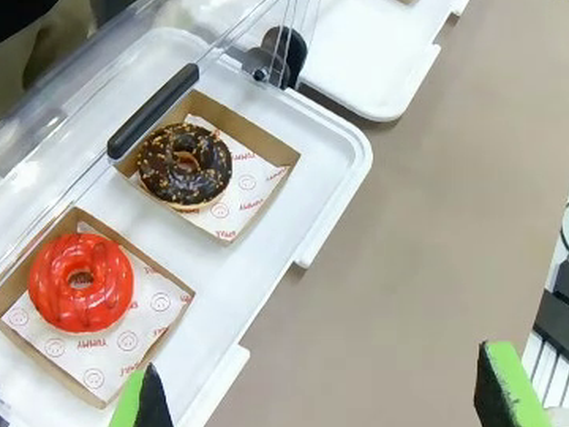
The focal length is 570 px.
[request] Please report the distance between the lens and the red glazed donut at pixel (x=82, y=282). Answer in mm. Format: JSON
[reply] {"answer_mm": 474}
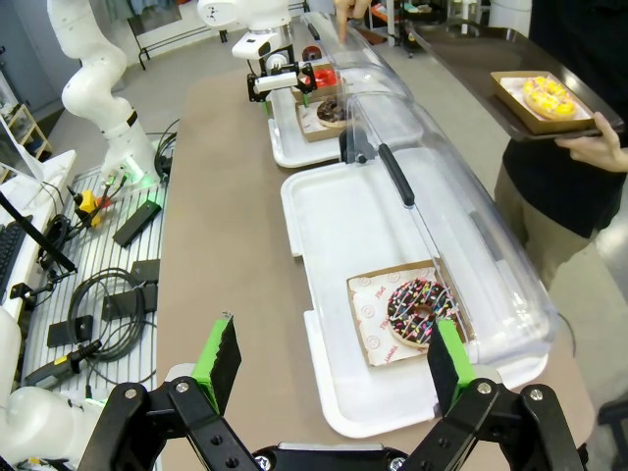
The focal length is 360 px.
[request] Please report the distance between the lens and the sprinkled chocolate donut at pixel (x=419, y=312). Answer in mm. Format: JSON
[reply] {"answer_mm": 438}
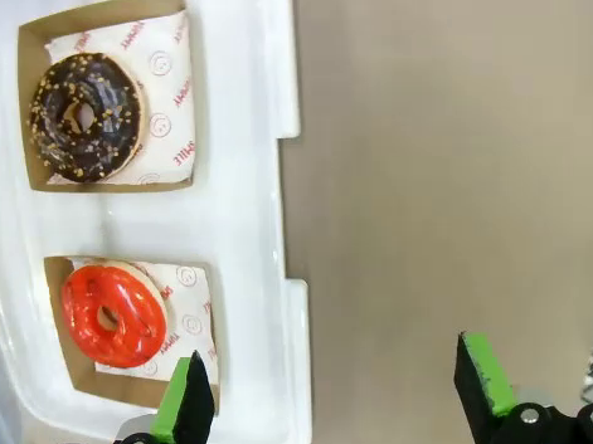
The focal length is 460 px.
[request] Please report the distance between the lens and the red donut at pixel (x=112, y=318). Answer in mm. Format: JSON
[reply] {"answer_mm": 337}
